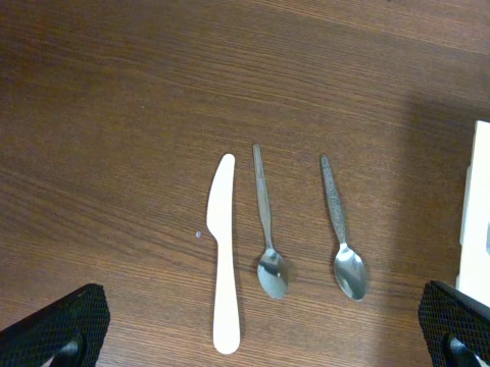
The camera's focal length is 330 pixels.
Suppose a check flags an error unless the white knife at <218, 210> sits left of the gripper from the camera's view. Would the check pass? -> Yes
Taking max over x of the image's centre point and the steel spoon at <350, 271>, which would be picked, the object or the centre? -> The object
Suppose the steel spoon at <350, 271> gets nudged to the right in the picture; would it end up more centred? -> No
